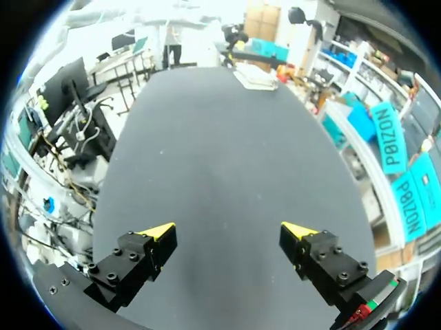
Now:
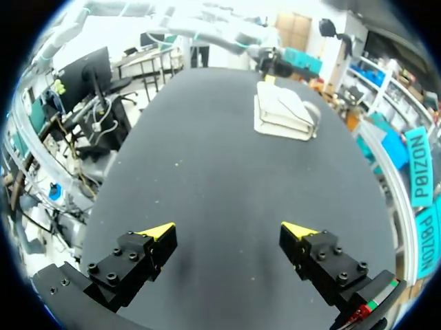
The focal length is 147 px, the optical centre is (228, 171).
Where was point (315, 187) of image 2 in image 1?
[271, 155]
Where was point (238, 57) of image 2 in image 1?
[207, 52]
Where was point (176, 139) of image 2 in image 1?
[159, 133]
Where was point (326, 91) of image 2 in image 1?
[297, 75]
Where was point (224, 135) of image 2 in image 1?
[196, 125]
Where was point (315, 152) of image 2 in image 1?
[272, 130]
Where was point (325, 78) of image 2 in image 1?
[296, 63]
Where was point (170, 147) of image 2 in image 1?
[156, 139]
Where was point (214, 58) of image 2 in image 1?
[185, 54]
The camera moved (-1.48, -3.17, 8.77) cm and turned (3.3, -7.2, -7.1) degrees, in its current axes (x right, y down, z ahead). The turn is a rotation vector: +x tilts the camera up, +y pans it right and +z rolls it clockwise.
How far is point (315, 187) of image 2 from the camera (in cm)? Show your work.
Same point in image 1: (271, 155)
Lens distortion: too large to triangulate
Depth ≈ 23.6 cm
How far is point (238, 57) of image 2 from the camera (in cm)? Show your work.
Same point in image 1: (207, 52)
Lens distortion: too large to triangulate
Depth ≈ 216.3 cm
